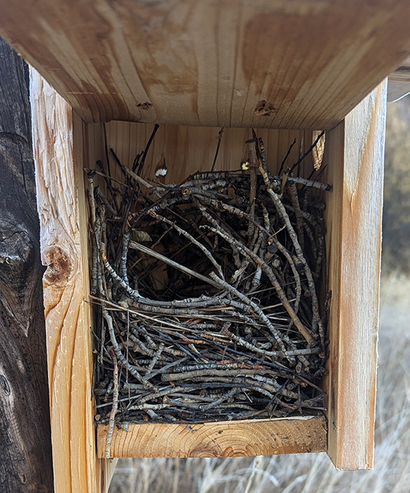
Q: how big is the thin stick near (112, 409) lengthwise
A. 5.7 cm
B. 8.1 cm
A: A.
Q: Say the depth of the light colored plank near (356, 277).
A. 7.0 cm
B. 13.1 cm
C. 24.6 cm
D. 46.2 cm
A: C.
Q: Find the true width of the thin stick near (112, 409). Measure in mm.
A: 3 mm
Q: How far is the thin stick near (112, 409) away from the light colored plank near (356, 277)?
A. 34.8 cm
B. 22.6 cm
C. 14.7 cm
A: C.
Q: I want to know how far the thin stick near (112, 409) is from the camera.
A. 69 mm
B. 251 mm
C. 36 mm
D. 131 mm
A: B.
